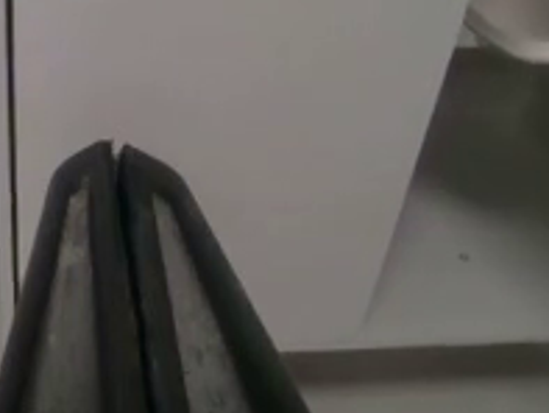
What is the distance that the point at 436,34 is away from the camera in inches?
20.45

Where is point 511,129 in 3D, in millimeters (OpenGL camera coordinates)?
(204, 69, -903)

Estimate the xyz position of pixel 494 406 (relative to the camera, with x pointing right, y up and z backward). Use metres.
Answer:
(0.171, -0.162, -0.811)

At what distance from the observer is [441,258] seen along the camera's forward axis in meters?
0.76

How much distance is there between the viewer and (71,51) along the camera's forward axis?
1.494ft

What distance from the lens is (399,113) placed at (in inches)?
21.63

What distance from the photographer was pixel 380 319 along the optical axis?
69.7cm

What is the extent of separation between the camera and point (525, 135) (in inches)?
35.48

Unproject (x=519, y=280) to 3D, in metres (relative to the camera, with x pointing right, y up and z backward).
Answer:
(0.176, -0.055, -0.751)

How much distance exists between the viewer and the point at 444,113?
0.90 metres

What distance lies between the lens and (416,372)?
0.80 metres

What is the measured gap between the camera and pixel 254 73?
1.644 feet
